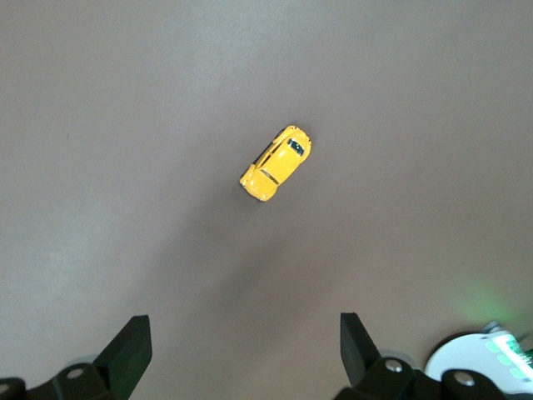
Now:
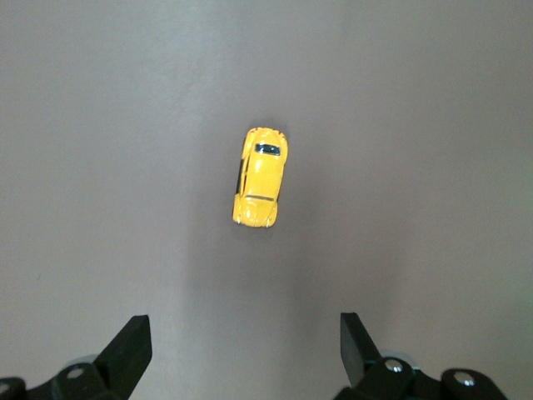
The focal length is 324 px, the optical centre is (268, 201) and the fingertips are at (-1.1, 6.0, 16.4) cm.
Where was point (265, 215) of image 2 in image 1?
[264, 191]
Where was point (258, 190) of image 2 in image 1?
[272, 171]
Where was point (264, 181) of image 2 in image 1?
[279, 167]
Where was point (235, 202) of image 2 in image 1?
[249, 169]
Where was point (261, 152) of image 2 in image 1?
[289, 146]
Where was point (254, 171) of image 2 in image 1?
[277, 156]
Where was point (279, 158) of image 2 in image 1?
[299, 158]
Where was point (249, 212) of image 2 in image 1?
[253, 182]
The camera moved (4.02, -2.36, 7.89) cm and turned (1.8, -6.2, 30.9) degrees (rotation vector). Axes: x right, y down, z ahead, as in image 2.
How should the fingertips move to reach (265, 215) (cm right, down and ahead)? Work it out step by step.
In image 1: (264, 191)
Lens distortion: small
Corrected for the turn = (264, 191) rotated by (-1.8, 6.2, -30.9) degrees = (296, 195)
Shift in x = 296 − 265 = 31 px
Pixels from centre = 296 − 268 = 28 px
Depth = (focal length × move right − pixels from centre × move ahead) / shift = (324 × 4.02 − 28 × 7.89) / 31 = (1302.48 − 220.92) / 31 = 1081.56 / 31 = 34.9 cm
Right of the camera = (x − centre x) × depth / focal length = (265 − 268) × 34.9 / 324 = -0.3 cm
Down from the camera = (y − centre y) × depth / focal length = (215 − 201) × 34.9 / 324 = 1.5 cm
Offset = (right, down, depth) − fingertips = (-0.3, 1.5, 34.9) − (-1.1, 6.0, 16.4) = (0.8, -4.5, 18.5) cm
Between the fingers? no
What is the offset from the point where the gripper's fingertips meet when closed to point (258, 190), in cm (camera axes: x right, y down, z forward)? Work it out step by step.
In image 1: (272, 171)
Lens distortion: small
Corrected for the turn = (272, 171) rotated by (-1.8, 6.2, -30.9) degrees = (292, 174)
Shift in x = 292 − 258 = 34 px
Pixels from centre = 292 − 268 = 24 px
Depth = (focal length × move right − pixels from centre × move ahead) / shift = (324 × 4.02 − 24 × 7.89) / 34 = (1302.48 − 189.36) / 34 = 1113.12 / 34 = 32.7 cm
Right of the camera = (x − centre x) × depth / focal length = (258 − 268) × 32.7 / 324 = -1.0 cm
Down from the camera = (y − centre y) × depth / focal length = (190 − 201) × 32.7 / 324 = -1.1 cm
Offset = (right, down, depth) − fingertips = (-1.0, -1.1, 32.7) − (-1.1, 6.0, 16.4) = (0.1, -7.1, 16.3) cm
Between the fingers? no
